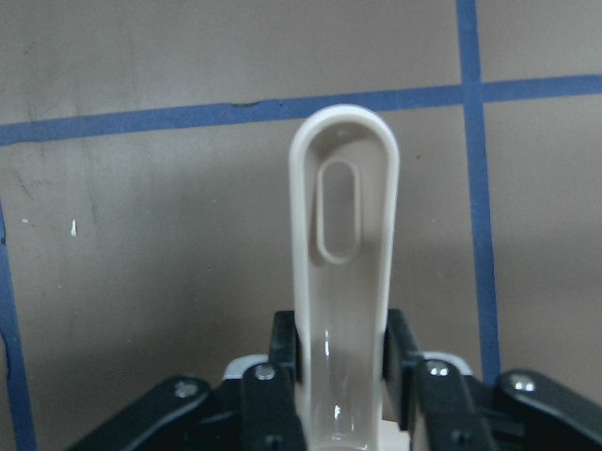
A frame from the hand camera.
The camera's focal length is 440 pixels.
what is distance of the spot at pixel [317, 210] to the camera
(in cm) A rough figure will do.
14 cm.
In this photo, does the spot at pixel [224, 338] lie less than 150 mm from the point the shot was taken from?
No.
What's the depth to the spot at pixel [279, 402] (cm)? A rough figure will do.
9 cm.
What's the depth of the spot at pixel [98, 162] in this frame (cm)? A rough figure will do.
21 cm.
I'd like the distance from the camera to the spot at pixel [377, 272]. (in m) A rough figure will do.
0.14 m.
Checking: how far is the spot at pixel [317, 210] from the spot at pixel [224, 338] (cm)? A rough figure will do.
11 cm.
